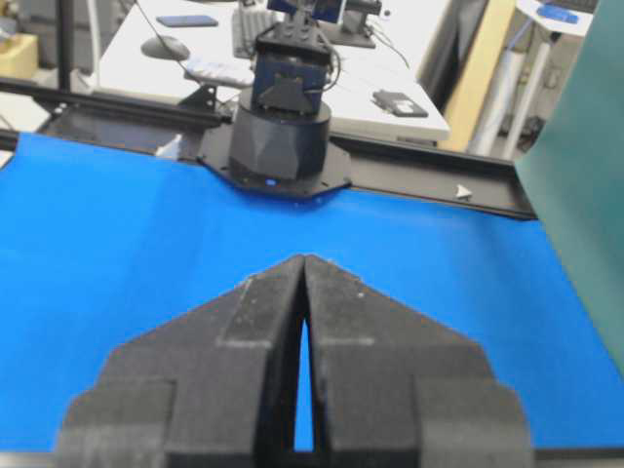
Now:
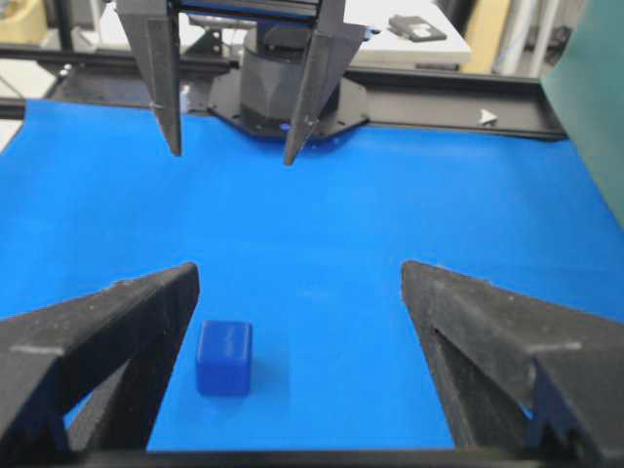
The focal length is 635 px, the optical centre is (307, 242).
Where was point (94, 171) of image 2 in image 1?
[80, 207]
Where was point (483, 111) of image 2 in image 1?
[458, 186]
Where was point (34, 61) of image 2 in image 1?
[31, 97]
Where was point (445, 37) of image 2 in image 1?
[426, 115]
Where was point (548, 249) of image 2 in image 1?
[514, 321]
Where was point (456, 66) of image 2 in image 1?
[434, 143]
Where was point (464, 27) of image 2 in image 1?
[443, 109]
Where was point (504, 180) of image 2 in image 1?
[475, 253]
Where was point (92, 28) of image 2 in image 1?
[90, 72]
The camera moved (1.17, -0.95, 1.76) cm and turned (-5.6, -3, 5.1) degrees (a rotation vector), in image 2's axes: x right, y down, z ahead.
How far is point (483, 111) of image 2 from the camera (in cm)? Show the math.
Match in image 1: (458, 186)
Lens distortion: small
With the camera's turn undone = (458, 186) rotated by (5.6, 3, -5.1) degrees = (488, 106)
Disparity in x = 488 − 483 = 5 px, too small to triangulate
Estimated depth ≈ 81.6 cm
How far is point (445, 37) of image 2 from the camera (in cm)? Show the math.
Match in image 1: (426, 115)
Lens distortion: small
With the camera's turn undone = (426, 115) rotated by (5.6, 3, -5.1) degrees = (449, 35)
Disparity in x = 449 − 445 = 4 px, too small to triangulate
Estimated depth ≈ 108.5 cm
